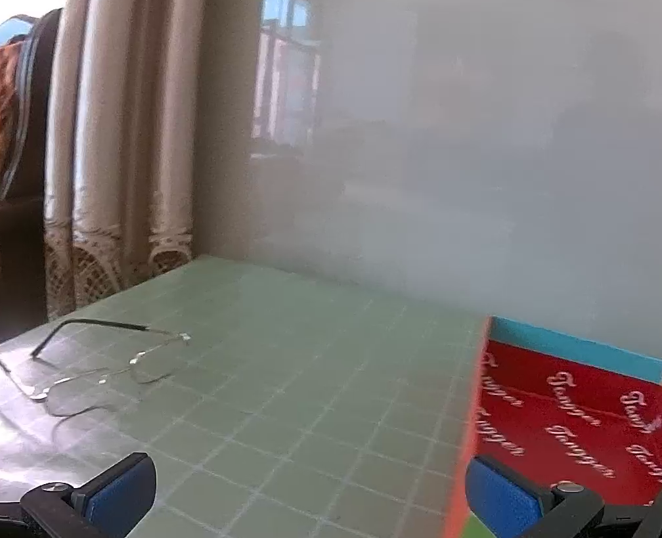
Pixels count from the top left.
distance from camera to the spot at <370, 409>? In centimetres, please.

Maybe 32.5 centimetres.

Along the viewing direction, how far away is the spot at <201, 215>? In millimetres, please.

The camera is 694 millimetres from the spot at <201, 215>.

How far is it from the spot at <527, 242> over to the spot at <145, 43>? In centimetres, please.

Roughly 54.9 centimetres.

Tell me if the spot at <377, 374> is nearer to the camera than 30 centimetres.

No.

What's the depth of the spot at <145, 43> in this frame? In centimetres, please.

The spot at <145, 43> sits about 58.2 centimetres away.

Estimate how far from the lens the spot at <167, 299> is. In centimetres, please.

The camera is 48.0 centimetres from the spot at <167, 299>.

